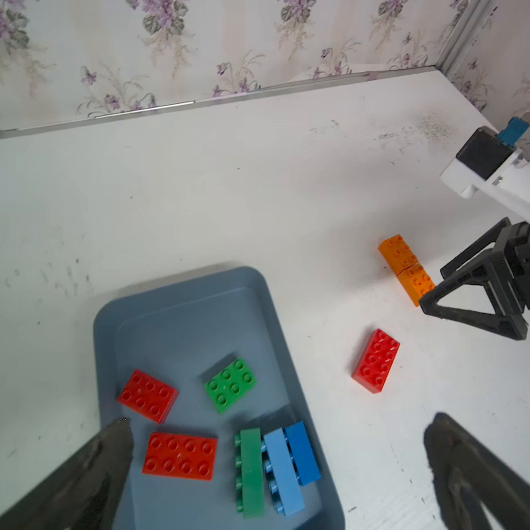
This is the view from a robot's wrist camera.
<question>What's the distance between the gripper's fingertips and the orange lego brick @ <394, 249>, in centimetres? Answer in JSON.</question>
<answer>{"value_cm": 37.8}</answer>
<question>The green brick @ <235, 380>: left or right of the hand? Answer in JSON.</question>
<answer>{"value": "left"}</answer>
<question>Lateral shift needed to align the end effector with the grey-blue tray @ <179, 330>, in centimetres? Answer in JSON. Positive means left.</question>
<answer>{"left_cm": 12.1}</answer>
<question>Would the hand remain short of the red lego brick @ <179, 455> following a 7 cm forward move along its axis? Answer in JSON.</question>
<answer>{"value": true}</answer>
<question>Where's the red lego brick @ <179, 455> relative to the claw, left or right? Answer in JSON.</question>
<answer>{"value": "left"}</answer>
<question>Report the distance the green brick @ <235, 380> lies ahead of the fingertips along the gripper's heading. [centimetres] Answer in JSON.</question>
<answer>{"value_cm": 16.4}</answer>
